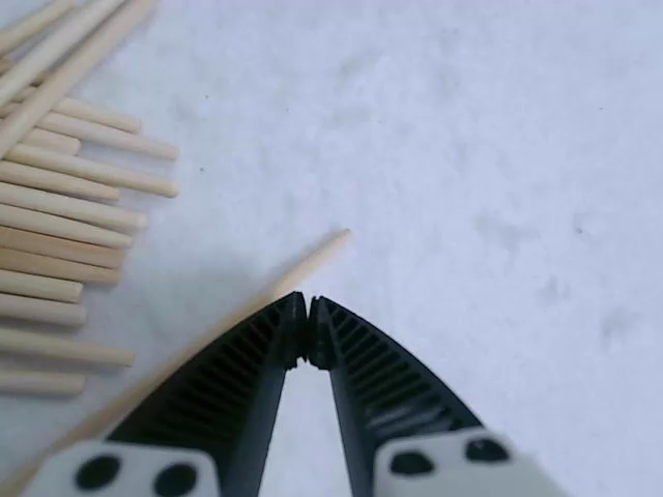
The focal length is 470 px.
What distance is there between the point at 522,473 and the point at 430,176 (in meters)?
0.108

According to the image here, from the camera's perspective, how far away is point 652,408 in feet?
0.573

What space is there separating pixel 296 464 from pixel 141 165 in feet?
0.322

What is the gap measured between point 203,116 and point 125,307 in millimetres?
60

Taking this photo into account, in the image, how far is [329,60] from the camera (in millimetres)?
157

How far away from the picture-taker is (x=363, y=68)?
0.160m

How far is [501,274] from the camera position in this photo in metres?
0.166

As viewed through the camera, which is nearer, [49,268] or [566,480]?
[49,268]

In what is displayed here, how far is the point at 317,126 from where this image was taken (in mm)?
153

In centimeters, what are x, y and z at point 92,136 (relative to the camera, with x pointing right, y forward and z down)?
(-6.4, 12.9, -2.9)

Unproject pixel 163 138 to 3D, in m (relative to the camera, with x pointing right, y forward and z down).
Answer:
(-0.048, 0.139, -0.030)

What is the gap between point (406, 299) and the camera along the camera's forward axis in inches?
6.09

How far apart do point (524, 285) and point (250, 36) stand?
4.94 inches

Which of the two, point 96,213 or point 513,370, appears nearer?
point 96,213

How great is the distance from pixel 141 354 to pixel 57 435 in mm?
28

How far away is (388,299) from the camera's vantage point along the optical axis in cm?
15.3

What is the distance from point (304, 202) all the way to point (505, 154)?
3.08 inches

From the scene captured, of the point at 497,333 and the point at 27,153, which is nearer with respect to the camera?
the point at 27,153

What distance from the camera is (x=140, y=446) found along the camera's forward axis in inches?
3.07

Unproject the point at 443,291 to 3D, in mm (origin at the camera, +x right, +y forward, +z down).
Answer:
(40, 159, 17)

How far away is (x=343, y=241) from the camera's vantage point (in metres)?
0.149
